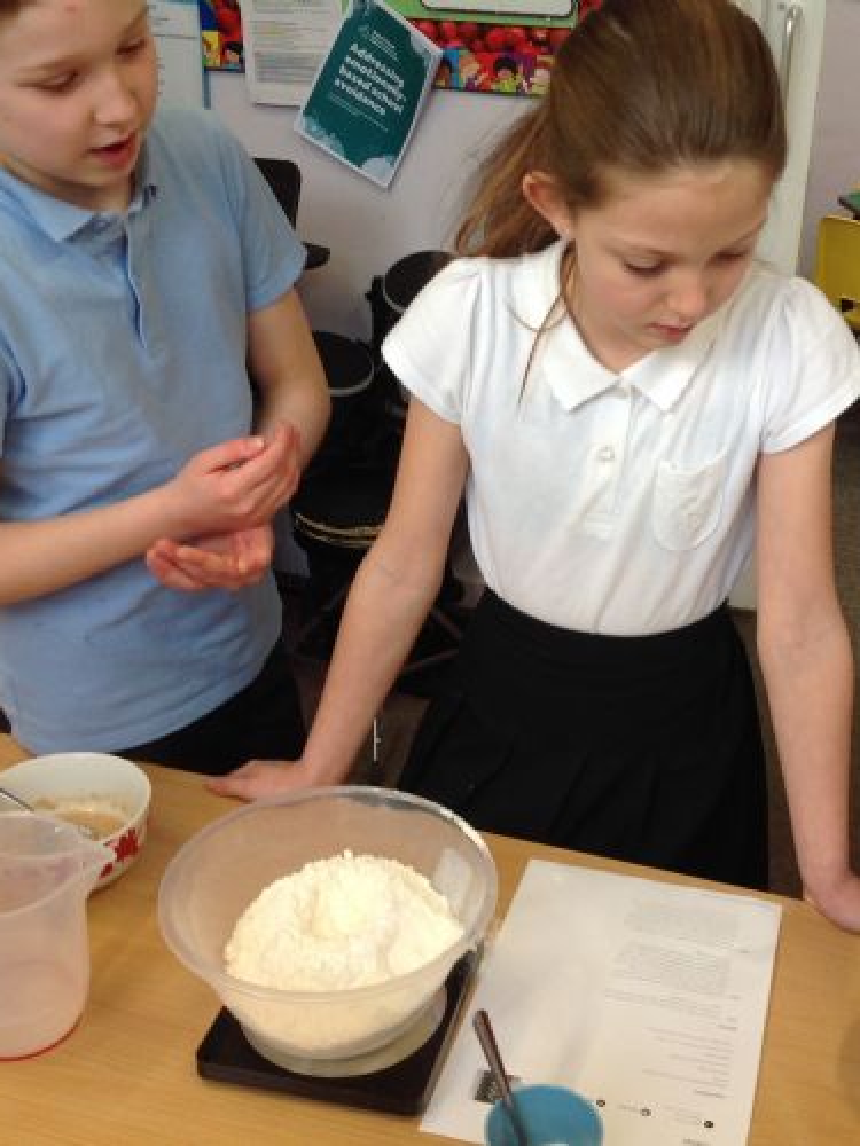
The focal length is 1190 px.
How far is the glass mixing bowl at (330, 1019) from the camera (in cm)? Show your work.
Opposite edges: (157, 922), (493, 922)
Physical size ≈ 23.9 cm
Size in pixels = 493 − 157 = 336 px
Distance from the camera = focal length × physical size / size in pixels = 1190 × 23.9 / 336 = 84.6 cm
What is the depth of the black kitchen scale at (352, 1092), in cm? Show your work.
Opposite edges: (195, 1062), (466, 1000)
Physical size ≈ 18.9 cm
Size in pixels = √((466 − 195)² + (1062 − 1000)²) = 278 px
Distance from the camera = focal length × physical size / size in pixels = 1190 × 18.9 / 278 = 80.9 cm
